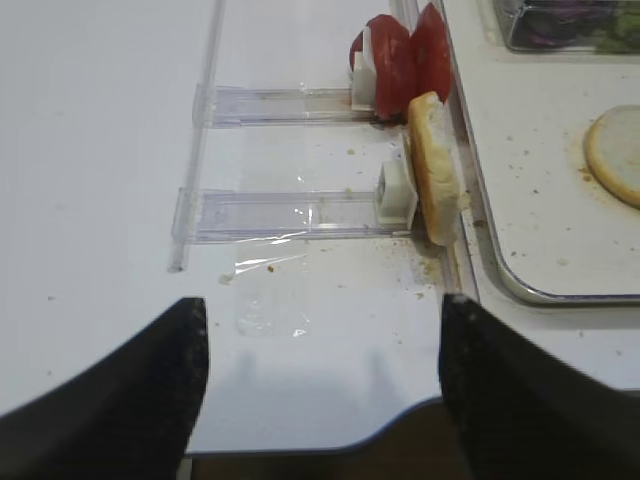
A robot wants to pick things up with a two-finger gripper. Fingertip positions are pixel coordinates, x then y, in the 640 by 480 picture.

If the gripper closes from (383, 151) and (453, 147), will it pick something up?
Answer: Yes

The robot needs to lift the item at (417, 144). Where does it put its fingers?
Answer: [[370, 167], [471, 148]]

